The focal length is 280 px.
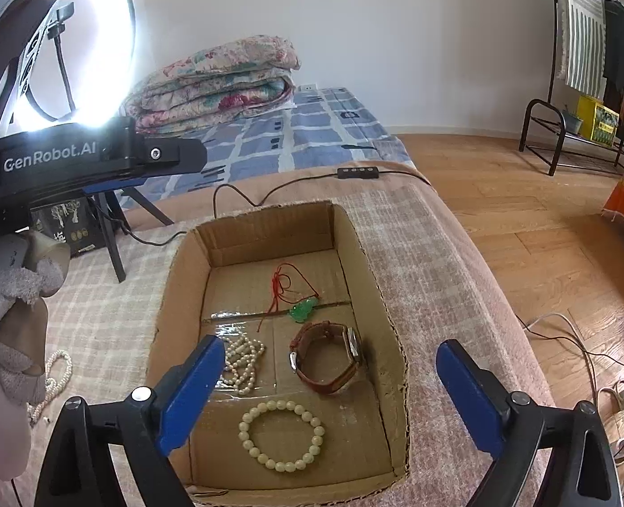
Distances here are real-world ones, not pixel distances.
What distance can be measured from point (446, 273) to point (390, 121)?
144.8 cm

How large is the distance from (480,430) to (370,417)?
0.130m

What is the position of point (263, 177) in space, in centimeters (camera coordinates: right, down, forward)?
(-8.9, -13.9, 48.4)

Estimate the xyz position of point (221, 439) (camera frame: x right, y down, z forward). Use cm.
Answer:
(-7.3, 14.4, 17.1)

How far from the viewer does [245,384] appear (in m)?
0.208

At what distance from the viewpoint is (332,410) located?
0.598ft

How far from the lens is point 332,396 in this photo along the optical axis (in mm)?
191

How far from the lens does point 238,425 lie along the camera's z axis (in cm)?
17.9

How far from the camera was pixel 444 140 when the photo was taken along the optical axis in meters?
1.390

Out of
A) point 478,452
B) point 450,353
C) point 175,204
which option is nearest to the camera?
point 450,353

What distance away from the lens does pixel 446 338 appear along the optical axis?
0.694 feet

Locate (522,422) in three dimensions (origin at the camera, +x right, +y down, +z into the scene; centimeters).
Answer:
(5.8, 4.7, 4.9)

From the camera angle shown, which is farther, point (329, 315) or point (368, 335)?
point (329, 315)

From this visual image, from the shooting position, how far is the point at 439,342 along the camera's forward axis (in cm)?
21.1

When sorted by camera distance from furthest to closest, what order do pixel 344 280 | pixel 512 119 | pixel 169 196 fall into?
pixel 512 119
pixel 169 196
pixel 344 280

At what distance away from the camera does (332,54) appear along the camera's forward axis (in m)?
1.167

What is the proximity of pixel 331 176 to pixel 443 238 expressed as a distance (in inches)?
8.82

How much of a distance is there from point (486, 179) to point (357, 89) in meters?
0.823

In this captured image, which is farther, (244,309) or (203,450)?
(244,309)

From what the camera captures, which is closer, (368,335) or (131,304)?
(368,335)

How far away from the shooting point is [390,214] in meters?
0.356

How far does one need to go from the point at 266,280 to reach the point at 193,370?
0.207m

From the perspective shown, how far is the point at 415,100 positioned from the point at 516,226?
0.967m
